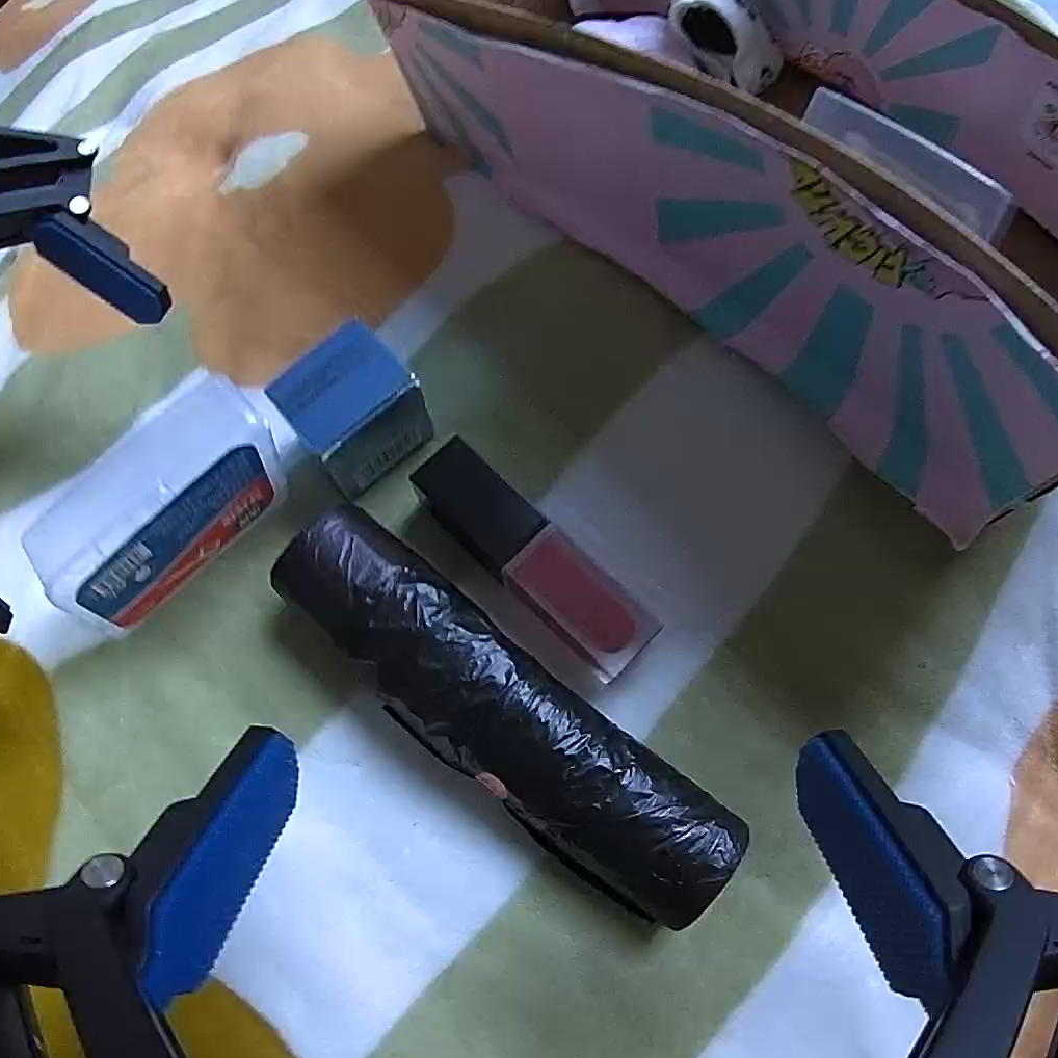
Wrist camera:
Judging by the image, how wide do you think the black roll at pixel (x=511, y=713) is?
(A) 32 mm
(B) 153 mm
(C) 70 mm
A

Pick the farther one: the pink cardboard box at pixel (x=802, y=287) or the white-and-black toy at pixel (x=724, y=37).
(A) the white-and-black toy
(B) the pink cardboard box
A

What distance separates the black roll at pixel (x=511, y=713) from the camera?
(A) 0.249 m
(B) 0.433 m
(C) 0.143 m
C

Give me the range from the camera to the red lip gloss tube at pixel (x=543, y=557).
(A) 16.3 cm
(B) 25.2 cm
A

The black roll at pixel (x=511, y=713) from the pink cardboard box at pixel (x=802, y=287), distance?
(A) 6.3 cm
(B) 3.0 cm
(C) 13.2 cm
C

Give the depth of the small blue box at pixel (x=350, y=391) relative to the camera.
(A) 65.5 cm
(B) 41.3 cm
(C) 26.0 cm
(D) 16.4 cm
D

